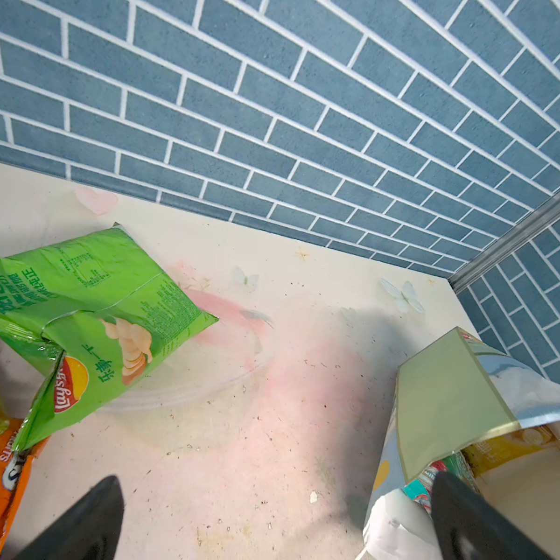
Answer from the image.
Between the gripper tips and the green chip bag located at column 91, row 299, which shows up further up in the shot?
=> The green chip bag located at column 91, row 299.
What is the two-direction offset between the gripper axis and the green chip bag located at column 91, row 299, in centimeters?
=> Left by 15.6 cm / down by 2.9 cm.
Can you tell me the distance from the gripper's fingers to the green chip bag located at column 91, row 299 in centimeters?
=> 24.4 cm.
